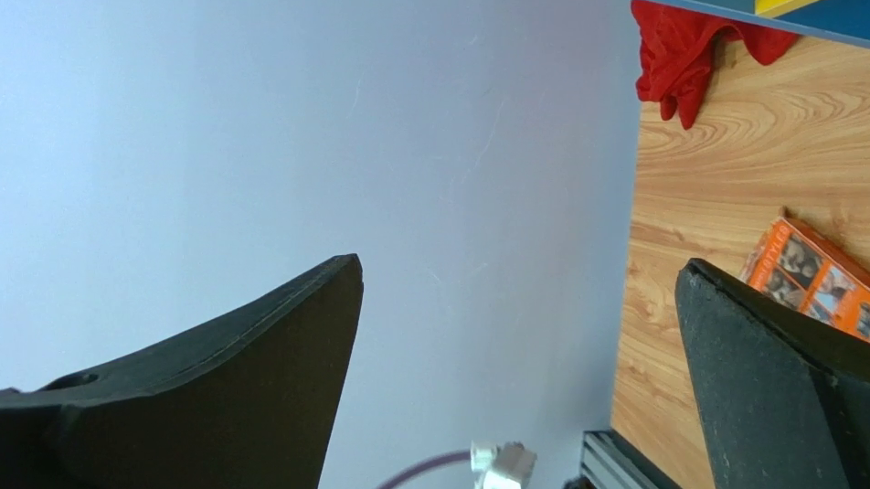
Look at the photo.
Is the orange pack at x=799, y=269 leftwards compared to the claw?
Options: Yes | No
-> No
The orange pack at x=799, y=269 — how far ahead of the fingertips along the approach axis?
Options: 6.6 inches | 3.7 inches
-> 6.6 inches
